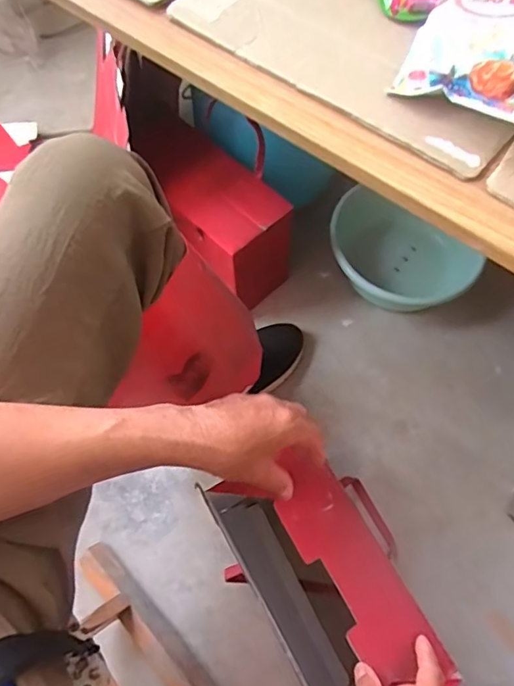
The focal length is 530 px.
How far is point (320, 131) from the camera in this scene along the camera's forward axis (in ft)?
1.379

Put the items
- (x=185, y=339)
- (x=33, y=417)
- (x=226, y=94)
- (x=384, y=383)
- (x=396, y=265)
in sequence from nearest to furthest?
1. (x=33, y=417)
2. (x=226, y=94)
3. (x=185, y=339)
4. (x=384, y=383)
5. (x=396, y=265)

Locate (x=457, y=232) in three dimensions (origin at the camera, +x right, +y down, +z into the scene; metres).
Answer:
(0.151, -0.083, 0.387)

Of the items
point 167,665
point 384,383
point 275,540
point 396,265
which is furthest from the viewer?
point 396,265

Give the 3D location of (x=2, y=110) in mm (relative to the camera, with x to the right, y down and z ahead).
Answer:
(-554, -510, 1175)

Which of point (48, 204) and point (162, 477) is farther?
point (162, 477)

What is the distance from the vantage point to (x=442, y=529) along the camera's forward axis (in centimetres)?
73.7

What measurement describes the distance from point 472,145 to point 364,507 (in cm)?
51.5

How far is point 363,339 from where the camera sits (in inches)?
34.04

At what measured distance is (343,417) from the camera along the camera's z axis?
799mm

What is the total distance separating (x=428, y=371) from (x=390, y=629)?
1.476 feet

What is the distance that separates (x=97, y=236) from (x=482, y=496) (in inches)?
25.66

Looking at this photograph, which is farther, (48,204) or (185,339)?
(185,339)

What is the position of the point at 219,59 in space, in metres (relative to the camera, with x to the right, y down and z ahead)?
(-0.032, -0.248, 0.458)

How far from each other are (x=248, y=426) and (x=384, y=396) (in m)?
0.461

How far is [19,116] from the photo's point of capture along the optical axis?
1.185 m

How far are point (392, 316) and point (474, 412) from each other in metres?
0.202

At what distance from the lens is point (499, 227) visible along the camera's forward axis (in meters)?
0.379

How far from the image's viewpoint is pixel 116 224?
0.386 metres

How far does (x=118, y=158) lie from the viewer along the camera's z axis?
404 mm

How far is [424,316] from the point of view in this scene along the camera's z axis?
2.875 feet

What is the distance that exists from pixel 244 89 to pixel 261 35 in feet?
0.233

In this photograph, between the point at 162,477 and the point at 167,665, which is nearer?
the point at 167,665
